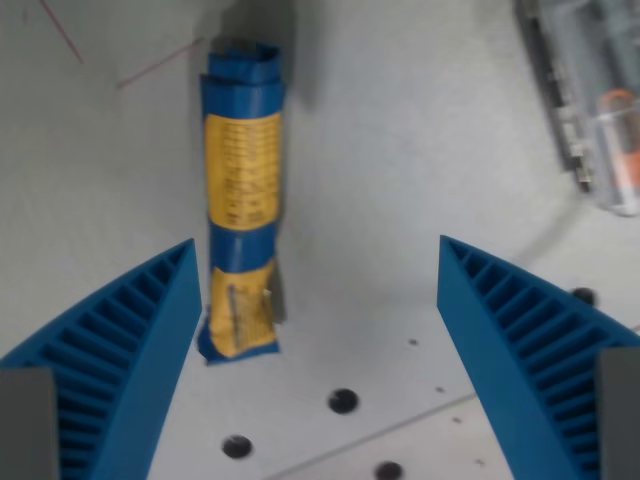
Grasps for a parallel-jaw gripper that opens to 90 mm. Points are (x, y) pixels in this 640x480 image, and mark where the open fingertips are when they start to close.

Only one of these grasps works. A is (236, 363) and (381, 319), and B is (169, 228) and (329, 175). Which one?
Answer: B

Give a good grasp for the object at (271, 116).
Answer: [[190, 208], [300, 212]]

